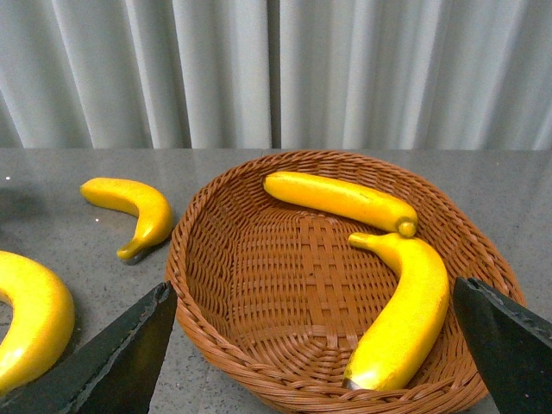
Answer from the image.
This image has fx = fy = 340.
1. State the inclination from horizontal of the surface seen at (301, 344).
1°.
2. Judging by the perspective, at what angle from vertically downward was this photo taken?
61°.
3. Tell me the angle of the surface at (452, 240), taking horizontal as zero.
66°.
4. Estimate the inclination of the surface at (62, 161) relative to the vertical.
90°.
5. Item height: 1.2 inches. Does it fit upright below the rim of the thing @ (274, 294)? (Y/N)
Y.
